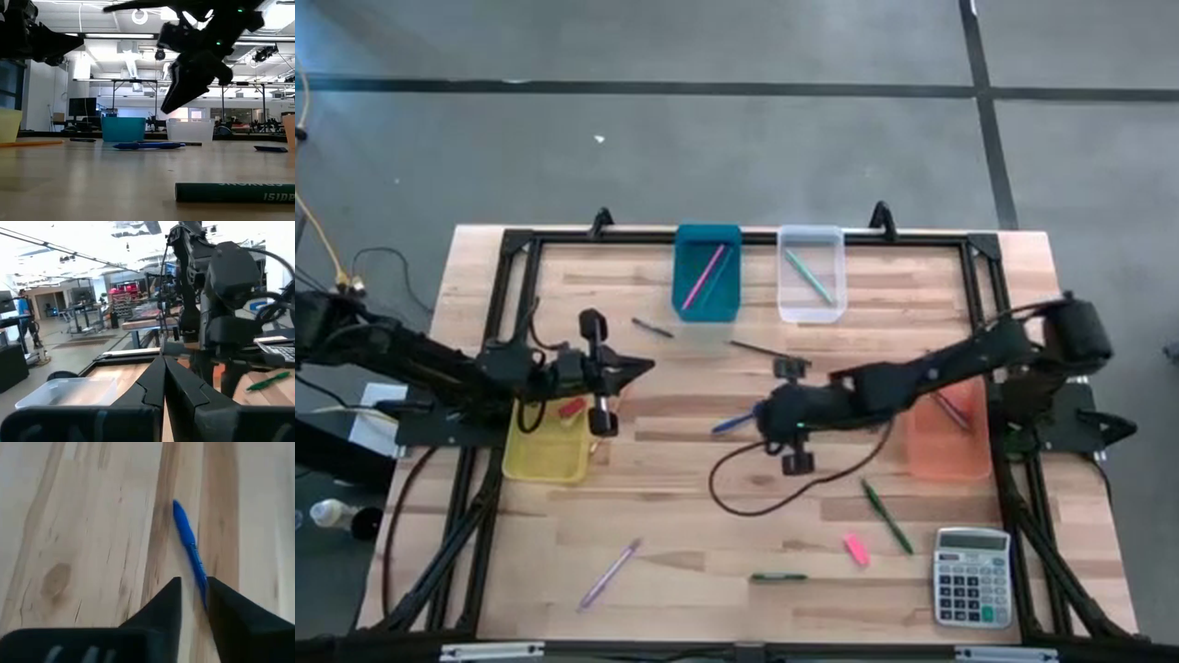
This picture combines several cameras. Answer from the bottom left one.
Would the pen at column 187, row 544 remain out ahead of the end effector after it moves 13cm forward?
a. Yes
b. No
b.
